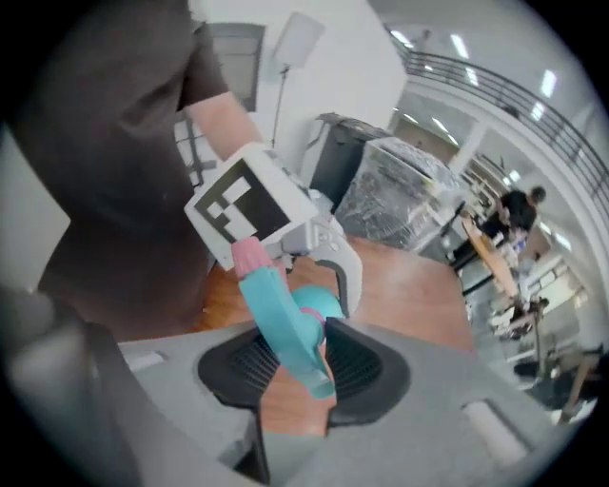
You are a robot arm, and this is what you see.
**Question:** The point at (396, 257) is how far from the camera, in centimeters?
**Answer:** Looks like 49.5 cm.

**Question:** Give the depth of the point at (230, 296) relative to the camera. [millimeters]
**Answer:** Looks like 314 mm.

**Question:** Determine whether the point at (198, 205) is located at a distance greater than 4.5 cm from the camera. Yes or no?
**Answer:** yes

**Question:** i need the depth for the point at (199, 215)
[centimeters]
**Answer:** Maybe 8.7 cm.

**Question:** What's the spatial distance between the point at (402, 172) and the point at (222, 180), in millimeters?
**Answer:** Straight line: 673 mm.

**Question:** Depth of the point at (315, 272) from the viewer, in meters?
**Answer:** I'd say 0.396 m.

